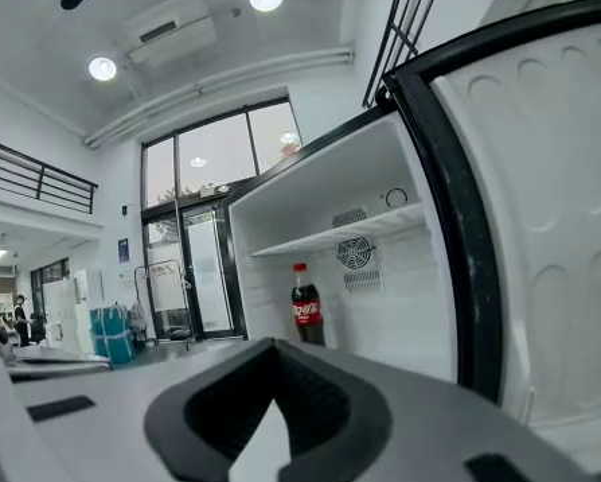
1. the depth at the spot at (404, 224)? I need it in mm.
About 372 mm.
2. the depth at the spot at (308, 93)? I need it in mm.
About 3462 mm.
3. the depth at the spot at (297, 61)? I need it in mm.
About 3251 mm.
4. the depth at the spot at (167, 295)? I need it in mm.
About 3394 mm.
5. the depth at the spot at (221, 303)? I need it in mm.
About 3332 mm.
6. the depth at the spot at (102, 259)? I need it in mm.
About 3238 mm.
